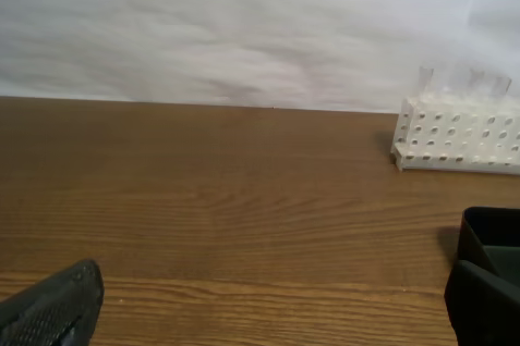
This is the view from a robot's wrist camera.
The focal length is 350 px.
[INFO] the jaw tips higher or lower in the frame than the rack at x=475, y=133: lower
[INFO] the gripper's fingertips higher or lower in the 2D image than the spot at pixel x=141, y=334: higher
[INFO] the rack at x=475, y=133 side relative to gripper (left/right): right
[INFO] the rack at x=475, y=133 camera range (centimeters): 43.8
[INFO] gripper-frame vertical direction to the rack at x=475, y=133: down
